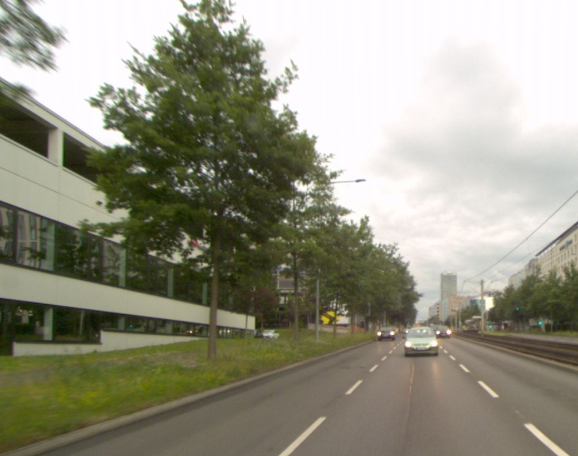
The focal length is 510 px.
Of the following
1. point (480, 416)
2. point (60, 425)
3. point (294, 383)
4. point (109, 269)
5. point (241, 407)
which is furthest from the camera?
point (109, 269)

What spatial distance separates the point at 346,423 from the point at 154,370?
752 cm

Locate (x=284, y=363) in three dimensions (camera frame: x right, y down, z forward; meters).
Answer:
(-0.09, 5.35, 20.21)

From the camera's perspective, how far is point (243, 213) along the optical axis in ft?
59.3

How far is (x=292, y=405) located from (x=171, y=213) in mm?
7159

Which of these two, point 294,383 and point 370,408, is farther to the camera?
point 294,383

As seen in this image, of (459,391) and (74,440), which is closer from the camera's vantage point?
(74,440)

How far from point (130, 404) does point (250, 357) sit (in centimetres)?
1076

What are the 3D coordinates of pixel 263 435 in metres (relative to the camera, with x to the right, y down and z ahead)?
(-0.40, 3.28, 7.96)

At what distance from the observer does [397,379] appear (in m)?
14.7

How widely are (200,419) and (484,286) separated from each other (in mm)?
57923

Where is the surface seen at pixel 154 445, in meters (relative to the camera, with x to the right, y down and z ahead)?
(-1.95, 3.26, 7.80)

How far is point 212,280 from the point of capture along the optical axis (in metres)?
17.8

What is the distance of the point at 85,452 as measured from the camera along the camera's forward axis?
767cm

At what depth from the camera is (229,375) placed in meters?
14.7

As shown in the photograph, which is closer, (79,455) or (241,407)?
(79,455)

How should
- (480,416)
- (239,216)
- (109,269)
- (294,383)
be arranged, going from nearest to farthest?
1. (480,416)
2. (294,383)
3. (239,216)
4. (109,269)

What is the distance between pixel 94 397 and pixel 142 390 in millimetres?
924

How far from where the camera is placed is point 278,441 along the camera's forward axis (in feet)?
24.3

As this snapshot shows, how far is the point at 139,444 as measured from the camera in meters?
7.98

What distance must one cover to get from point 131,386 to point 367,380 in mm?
6361

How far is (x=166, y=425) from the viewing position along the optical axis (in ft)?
30.7

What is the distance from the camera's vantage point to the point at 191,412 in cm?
1091
